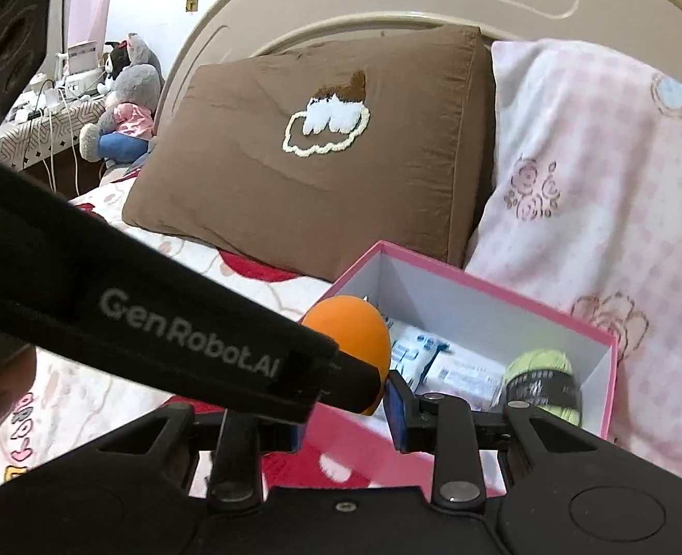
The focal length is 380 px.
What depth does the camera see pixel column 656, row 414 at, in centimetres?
roughly 28.8 cm
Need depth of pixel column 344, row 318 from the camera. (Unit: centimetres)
roughly 14.6 cm
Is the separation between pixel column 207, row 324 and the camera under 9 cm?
yes
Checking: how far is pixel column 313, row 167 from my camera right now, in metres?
roughly 0.497 m
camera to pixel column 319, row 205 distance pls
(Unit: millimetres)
roughly 495 mm
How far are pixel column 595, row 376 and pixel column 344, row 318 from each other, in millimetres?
roughly 334 mm
